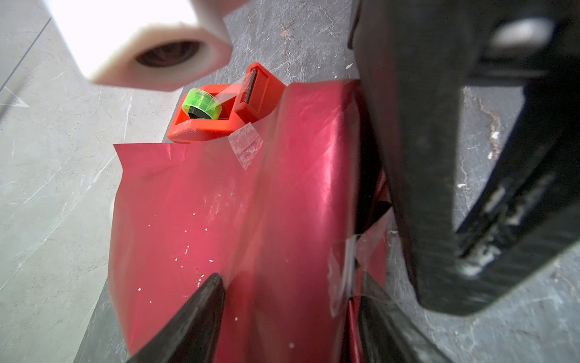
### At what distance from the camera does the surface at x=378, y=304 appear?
2.7 in

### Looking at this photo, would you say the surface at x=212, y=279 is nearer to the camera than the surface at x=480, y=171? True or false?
true

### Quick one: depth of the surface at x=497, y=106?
4.6 in

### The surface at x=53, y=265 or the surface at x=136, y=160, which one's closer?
the surface at x=136, y=160

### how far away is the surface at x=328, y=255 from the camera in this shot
2.6 in

